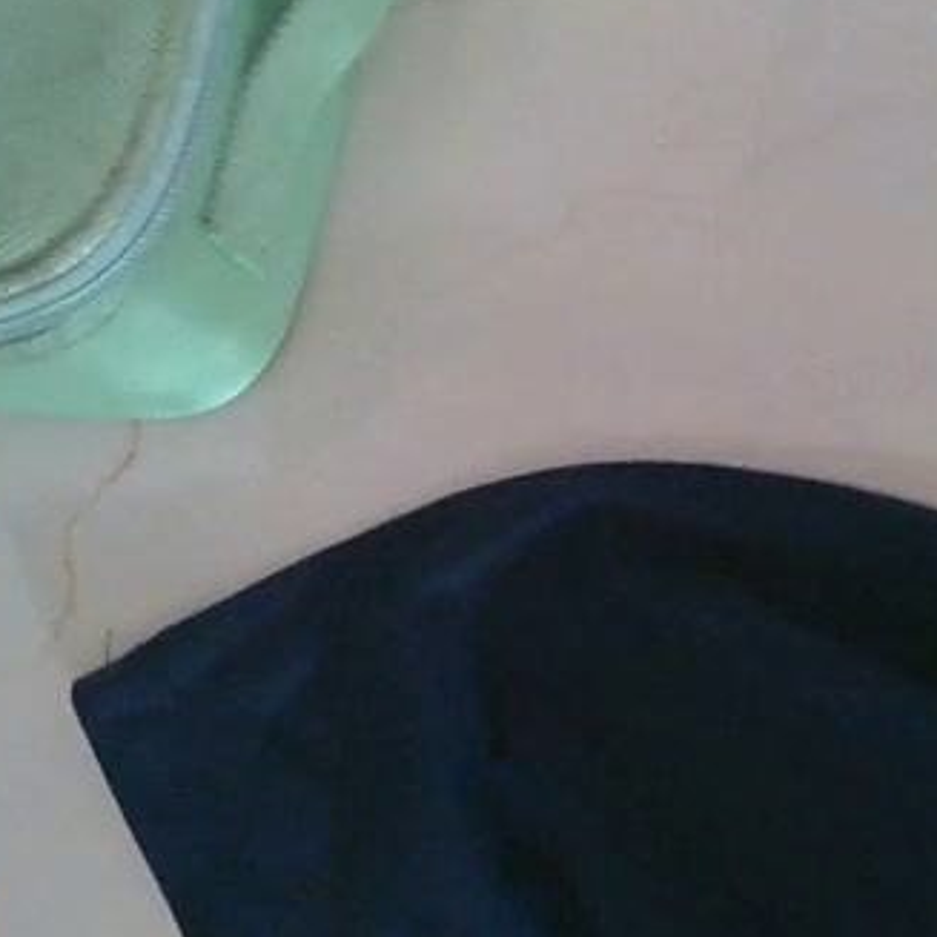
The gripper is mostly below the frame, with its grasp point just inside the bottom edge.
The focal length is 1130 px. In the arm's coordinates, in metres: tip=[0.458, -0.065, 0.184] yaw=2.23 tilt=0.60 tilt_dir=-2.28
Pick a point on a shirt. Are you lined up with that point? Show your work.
Shirt: pixel (697, 772)
Spot straight below the gripper: (585, 739)
Offset right in the picture ≈ 0.024 m
Offset up in the picture ≈ -0.006 m
Picture right, in the arm's axes = (cos(yaw), sin(yaw)) = (cos(2.23), sin(2.23)) = (-0.612, 0.790)
Picture up, in the arm's axes = (-sin(yaw), cos(yaw)) = (-0.790, -0.612)
Move = offset right * picture right + offset up * picture up = 0.024 * (-0.612, 0.790) + (-0.006) * (-0.790, -0.612) = (-0.010, 0.023) m
New position = tip + move = (0.458, -0.065) + (-0.010, 0.023) = (0.448, -0.042) m
Distance to move = sqrt((-0.010)^2 + 0.023^2) = 0.025 m
Lined up (within 0.02 m)? 0.025 >= 0.02, so no
